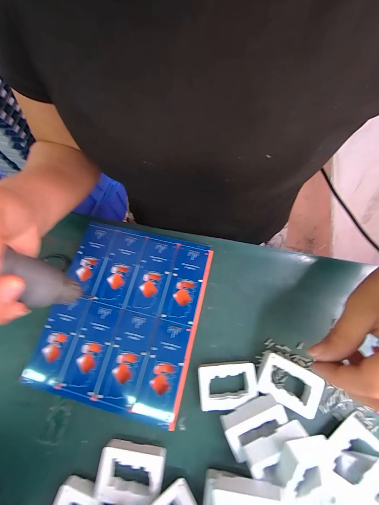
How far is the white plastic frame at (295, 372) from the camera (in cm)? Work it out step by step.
Opposite edges: (259, 368), (320, 400)
Actual size ~ 7.0 cm
Size in pixels = sqrt((320 - 259)**2 + (400 - 368)**2) = 69 px
Focal length ~ 210 px
Distance = focal length * actual size / size in pixels = 210 * 7.0 / 69 = 21.3 cm
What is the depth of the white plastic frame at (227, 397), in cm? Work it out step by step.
Opposite edges: (198, 386), (257, 386)
Actual size ~ 6.0 cm
Size in pixels = 257 - 198 = 59 px
Distance = focal length * actual size / size in pixels = 210 * 6.0 / 59 = 21.4 cm
